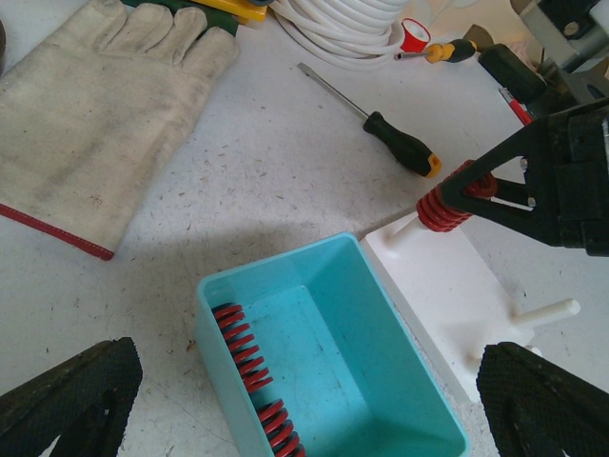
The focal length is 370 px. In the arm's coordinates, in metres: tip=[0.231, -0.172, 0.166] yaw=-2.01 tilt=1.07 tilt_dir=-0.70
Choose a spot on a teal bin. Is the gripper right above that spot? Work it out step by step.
Teal bin: at (276, 262)
Where the gripper would land: (202, 423)
Gap right in the picture ≈ 0.019 m
Gap up in the picture ≈ 0.081 m
Picture right, in the arm's axes = (cos(yaw), sin(yaw)) = (cos(-2.01), sin(-2.01)) = (-0.425, -0.905)
Picture up, in the arm's axes = (-sin(yaw), cos(yaw)) = (0.905, -0.425)
Move = gap right × picture right + gap up × picture up = 0.019 × (-0.425, -0.905) + 0.081 × (0.905, -0.425) = (0.065, -0.052) m
Goal = tip + move = (0.231, -0.172) + (0.065, -0.052) = (0.296, -0.224) m
Length of the move = √(0.065² + (-0.052)²) = 0.083 m
Lined up (within 0.02 m)? 0.083 ≥ 0.02, so no
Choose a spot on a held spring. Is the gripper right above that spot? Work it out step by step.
Held spring: at (437, 211)
Where the gripper would land: (202, 423)
Gap right in the picture ≈ 0.123 m
Gap up in the picture ≈ 0.128 m
Picture right, in the arm's axes = (cos(yaw), sin(yaw)) = (cos(-2.01), sin(-2.01)) = (-0.425, -0.905)
Picture up, in the arm's axes = (-sin(yaw), cos(yaw)) = (0.905, -0.425)
Move = gap right × picture right + gap up × picture up = 0.123 × (-0.425, -0.905) + 0.128 × (0.905, -0.425) = (0.064, -0.166) m
Goal = tip + move = (0.231, -0.172) + (0.064, -0.166) = (0.295, -0.338) m
Length of the move = √(0.064² + (-0.166)²) = 0.178 m
Lined up (within 0.02 m)? 0.178 ≥ 0.02, so no
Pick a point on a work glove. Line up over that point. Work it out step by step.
Work glove: at (86, 124)
Where the gripper would land: (202, 423)
Gap right in the picture ≈ -0.115 m
Gap up in the picture ≈ 0.187 m
Picture right, in the arm's axes = (cos(yaw), sin(yaw)) = (cos(-2.01), sin(-2.01)) = (-0.425, -0.905)
Picture up, in the arm's axes = (-sin(yaw), cos(yaw)) = (0.905, -0.425)
Move = gap right × picture right + gap up × picture up = -0.115 × (-0.425, -0.905) + 0.187 × (0.905, -0.425) = (0.218, 0.025) m
Goal = tip + move = (0.231, -0.172) + (0.218, 0.025) = (0.449, -0.147) m
Length of the move = √(0.218² + 0.025²) = 0.219 m
Lined up before moving (within 0.02 m)? 0.219 ≥ 0.02, so no
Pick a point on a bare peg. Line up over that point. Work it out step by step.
Bare peg: at (547, 309)
Where the gripper would land: (202, 423)
Gap right in the picture ≈ 0.279 m
Gap up in the picture ≈ 0.096 m
Picture right, in the arm's axes = (cos(yaw), sin(yaw)) = (cos(-2.01), sin(-2.01)) = (-0.425, -0.905)
Picture up, in the arm's axes = (-sin(yaw), cos(yaw)) = (0.905, -0.425)
Move = gap right × picture right + gap up × picture up = 0.279 × (-0.425, -0.905) + 0.096 × (0.905, -0.425) = (-0.032, -0.293) m
Goal = tip + move = (0.231, -0.172) + (-0.032, -0.293) = (0.199, -0.465) m
Length of the move = √((-0.032)² + (-0.293)²) = 0.295 m
Lined up before moving (within 0.02 m)? 0.295 ≥ 0.02, so no
